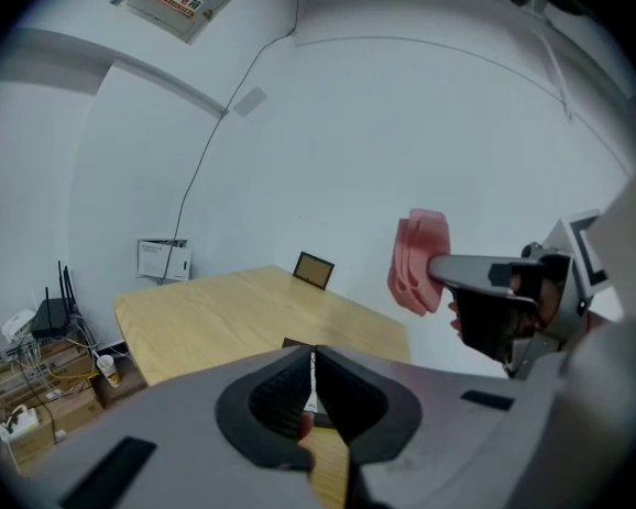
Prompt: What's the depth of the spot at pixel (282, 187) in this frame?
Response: ~71.6 centimeters

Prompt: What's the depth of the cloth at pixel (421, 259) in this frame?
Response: ~15.2 centimeters

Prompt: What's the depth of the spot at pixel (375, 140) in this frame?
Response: ~57.3 centimeters

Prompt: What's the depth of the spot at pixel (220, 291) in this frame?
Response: ~38.7 centimeters

